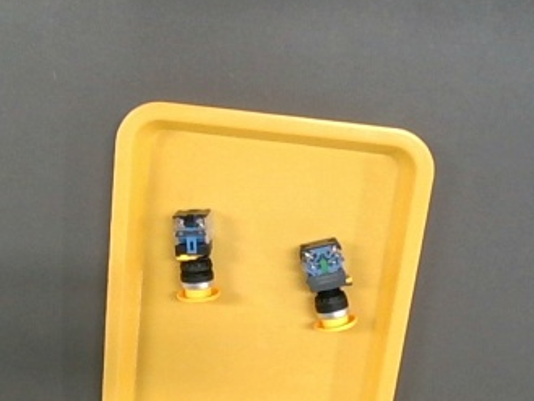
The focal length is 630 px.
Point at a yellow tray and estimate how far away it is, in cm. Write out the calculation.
Location: (228, 385)
Edges: (109, 276), (407, 311)
Size in the image = √((407 − 109)² + (311 − 276)²) = 300 px
Real size ≈ 26.2 cm
Distance from the camera = focal length × real size ÷ size in the image = 630 × 26.2 ÷ 300 = 55.0 cm
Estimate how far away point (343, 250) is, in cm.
56.3
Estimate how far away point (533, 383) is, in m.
0.586
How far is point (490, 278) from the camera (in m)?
0.563
